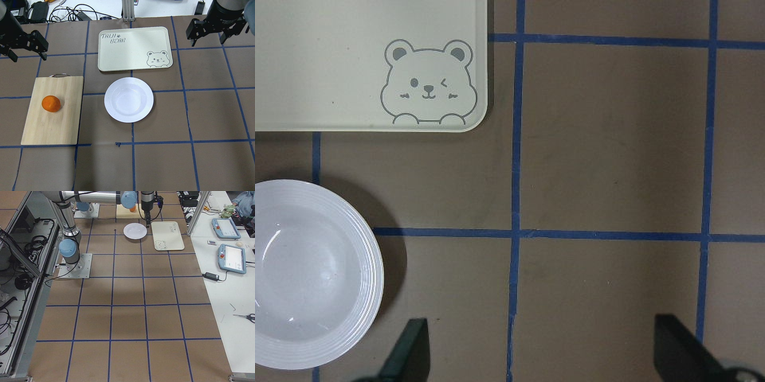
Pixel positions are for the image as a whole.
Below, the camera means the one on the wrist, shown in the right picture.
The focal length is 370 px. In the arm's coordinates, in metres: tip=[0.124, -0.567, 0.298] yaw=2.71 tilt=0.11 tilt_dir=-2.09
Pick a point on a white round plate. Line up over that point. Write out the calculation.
White round plate: at (312, 274)
Spot straight below the gripper: (520, 241)
Error right in the picture ≈ -0.253 m
Error up in the picture ≈ -0.035 m
Picture right, in the arm's axes = (cos(yaw), sin(yaw)) = (cos(2.71), sin(2.71)) = (-0.908, 0.418)
Picture up, in the arm's axes = (-sin(yaw), cos(yaw)) = (-0.418, -0.908)
Move = error right × picture right + error up × picture up = -0.253 × (-0.908, 0.418) + (-0.035) × (-0.418, -0.908) = (0.244, -0.074) m
Goal = tip + move = (0.124, -0.567) + (0.244, -0.074) = (0.368, -0.641) m
Length of the move = √(0.244² + (-0.074)²) = 0.255 m
Lined up before moving (within 0.02 m)? 0.255 ≥ 0.02, so no
